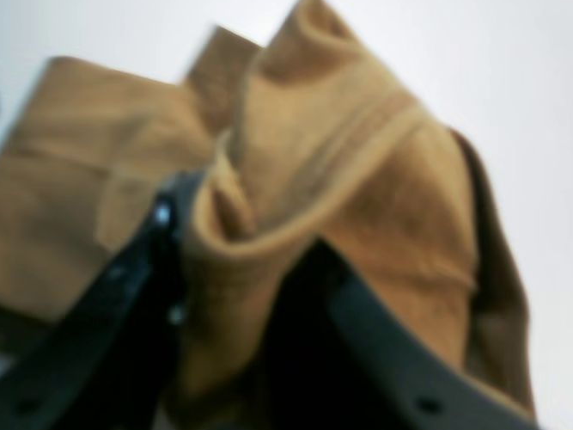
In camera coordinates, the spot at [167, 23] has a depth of 27.4 cm.
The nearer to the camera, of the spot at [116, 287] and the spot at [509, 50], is the spot at [116, 287].
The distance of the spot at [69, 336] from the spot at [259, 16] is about 24.5 cm.
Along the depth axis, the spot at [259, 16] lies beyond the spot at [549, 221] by 5.2 cm.
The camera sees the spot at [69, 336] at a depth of 6.6 cm.
